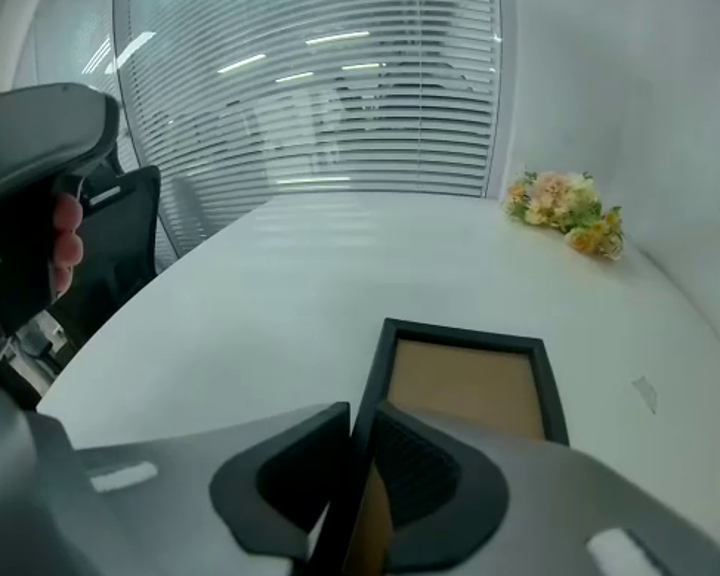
If I'm looking through this camera, how far away is the point at (x=234, y=291)? I need it in inches. Digits only.
8.8

Find out if the point at (x=252, y=121) is farther than 34 inches from the camera
Reply YES or NO.
NO

Range to the point at (x=401, y=241)? I need it in inches. Digits only.
11.3

ok so the point at (x=506, y=242) and the point at (x=189, y=203), which one is further away from the camera in this shot
point at (x=189, y=203)

Quick check: how far is the point at (x=189, y=203) from the point at (x=252, y=121)? I need it in inches. Digits only.
15.3

